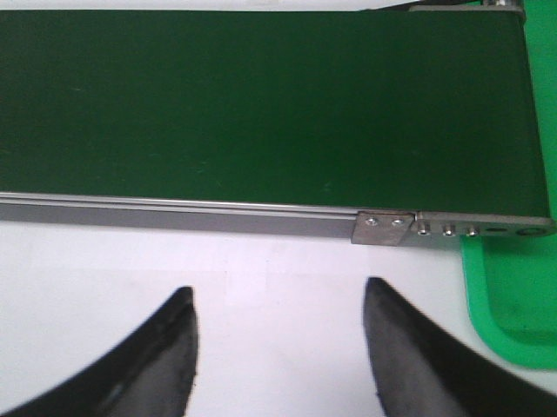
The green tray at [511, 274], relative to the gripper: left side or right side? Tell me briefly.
Right for the green tray at [511, 274].

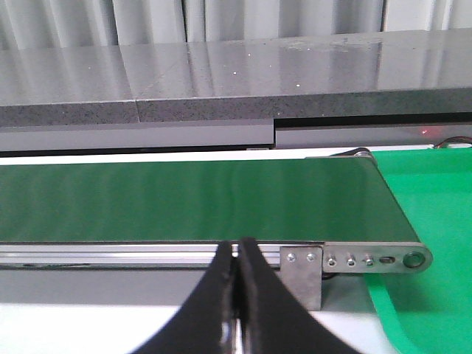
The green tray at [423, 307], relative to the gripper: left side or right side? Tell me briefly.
Right for the green tray at [423, 307].

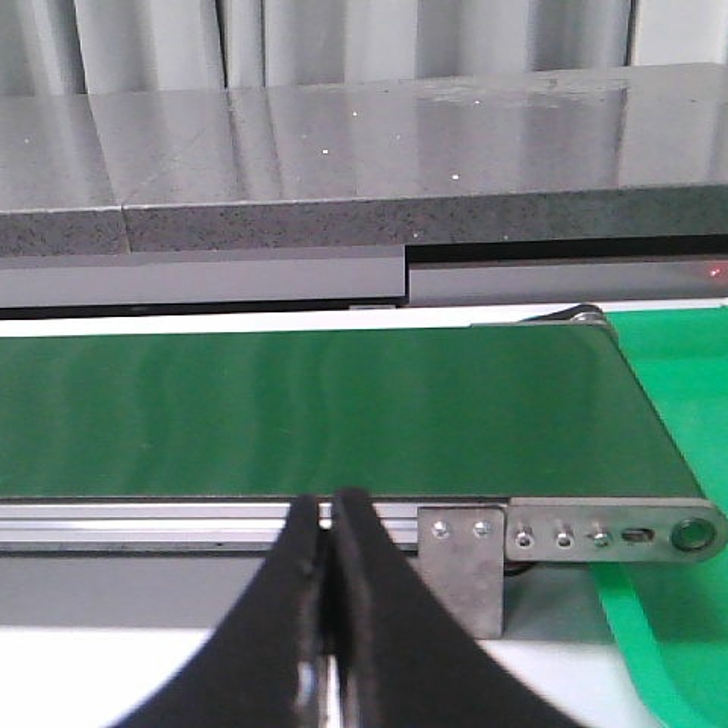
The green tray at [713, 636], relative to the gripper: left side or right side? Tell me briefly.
Right for the green tray at [713, 636].

